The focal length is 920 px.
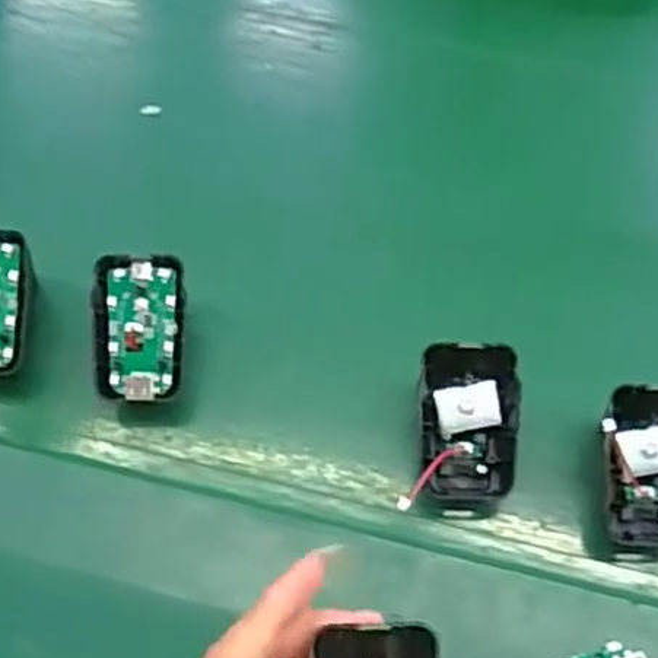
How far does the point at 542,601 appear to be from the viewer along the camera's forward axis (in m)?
0.389

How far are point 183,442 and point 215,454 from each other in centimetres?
1.7

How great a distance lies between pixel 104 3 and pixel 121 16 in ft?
0.046

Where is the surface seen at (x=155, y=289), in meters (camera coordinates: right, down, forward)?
(-0.083, -0.017, 0.442)

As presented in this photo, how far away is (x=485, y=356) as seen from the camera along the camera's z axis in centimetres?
41.4

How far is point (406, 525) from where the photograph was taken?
0.417m

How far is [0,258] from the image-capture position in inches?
17.76

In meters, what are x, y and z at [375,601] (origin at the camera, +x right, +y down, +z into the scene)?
(0.021, 0.122, 0.398)

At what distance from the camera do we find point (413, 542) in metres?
0.400

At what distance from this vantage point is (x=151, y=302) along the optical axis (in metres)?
0.441

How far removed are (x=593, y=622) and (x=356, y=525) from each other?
0.361ft

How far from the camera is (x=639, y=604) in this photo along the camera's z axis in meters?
0.393

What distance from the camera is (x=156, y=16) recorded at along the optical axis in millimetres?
567

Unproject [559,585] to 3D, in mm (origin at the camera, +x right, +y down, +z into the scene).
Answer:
(101, 113, 394)

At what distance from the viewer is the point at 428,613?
390 mm

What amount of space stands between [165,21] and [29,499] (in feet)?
0.964
